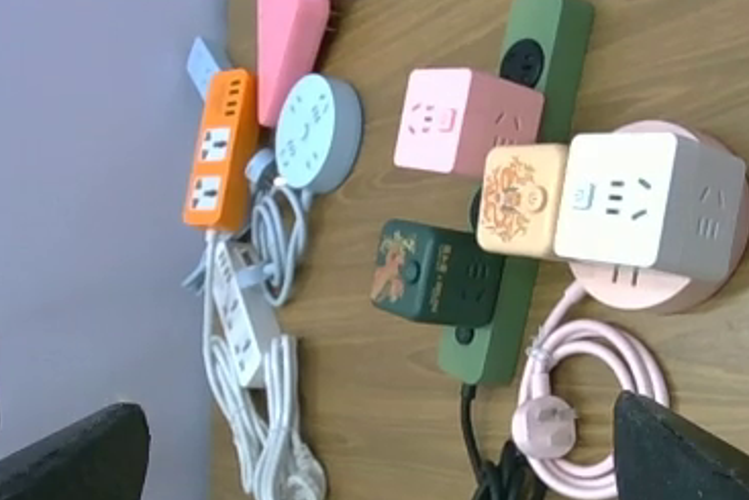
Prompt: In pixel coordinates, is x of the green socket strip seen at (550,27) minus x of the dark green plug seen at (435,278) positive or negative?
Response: positive

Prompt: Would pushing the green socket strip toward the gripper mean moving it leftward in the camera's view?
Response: yes

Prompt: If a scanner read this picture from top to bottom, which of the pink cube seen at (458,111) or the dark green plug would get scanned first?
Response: the pink cube

